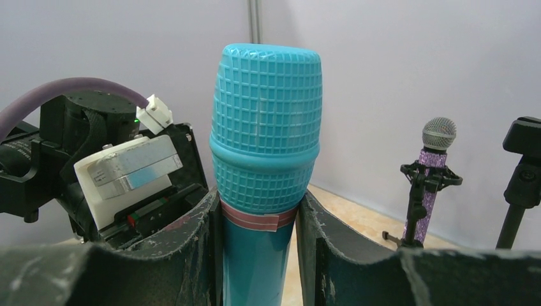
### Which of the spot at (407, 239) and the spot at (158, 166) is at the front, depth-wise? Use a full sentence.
Of the two, the spot at (407, 239) and the spot at (158, 166), the one nearest the camera is the spot at (158, 166).

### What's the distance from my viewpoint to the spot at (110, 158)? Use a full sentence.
From the lens, the spot at (110, 158) is about 14.8 cm away.

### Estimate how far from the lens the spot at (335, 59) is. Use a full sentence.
The picture puts the spot at (335, 59) at a depth of 70.0 cm.

